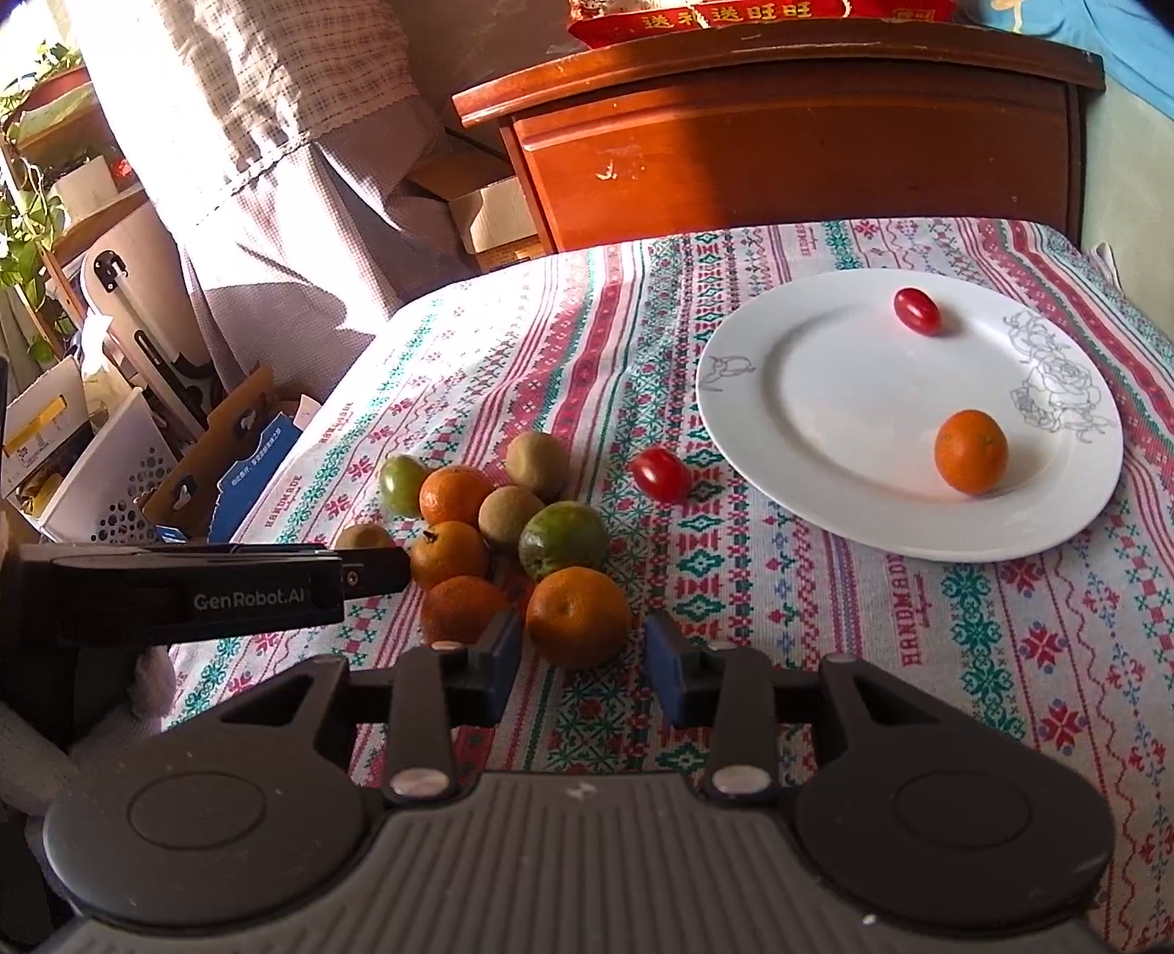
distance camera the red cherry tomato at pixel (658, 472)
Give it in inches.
about 8.3 in
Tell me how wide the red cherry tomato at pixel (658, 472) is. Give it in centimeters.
about 2.6 cm
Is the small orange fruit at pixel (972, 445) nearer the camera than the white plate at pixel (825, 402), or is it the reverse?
the small orange fruit
